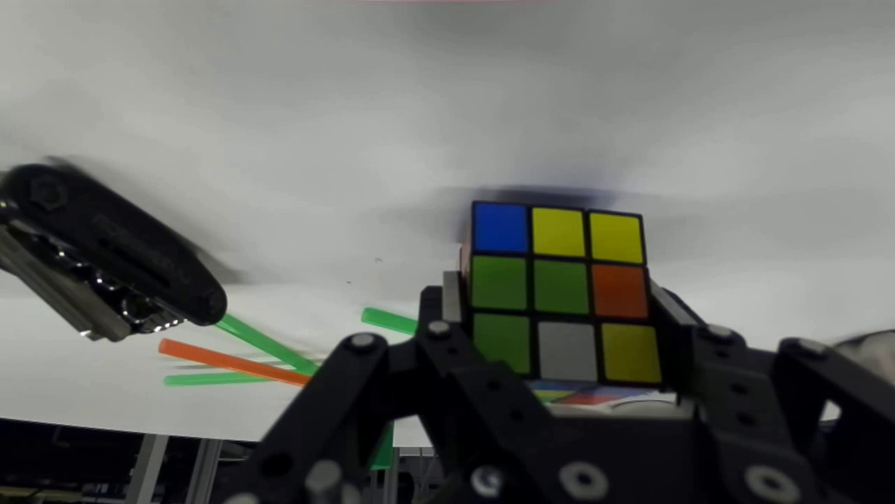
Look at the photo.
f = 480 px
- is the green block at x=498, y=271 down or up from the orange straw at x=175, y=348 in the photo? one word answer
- Up
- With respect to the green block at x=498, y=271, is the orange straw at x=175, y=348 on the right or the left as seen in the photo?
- Left
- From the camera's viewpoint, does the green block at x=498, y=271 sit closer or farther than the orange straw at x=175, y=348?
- Closer
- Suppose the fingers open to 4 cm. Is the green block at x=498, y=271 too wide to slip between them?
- No
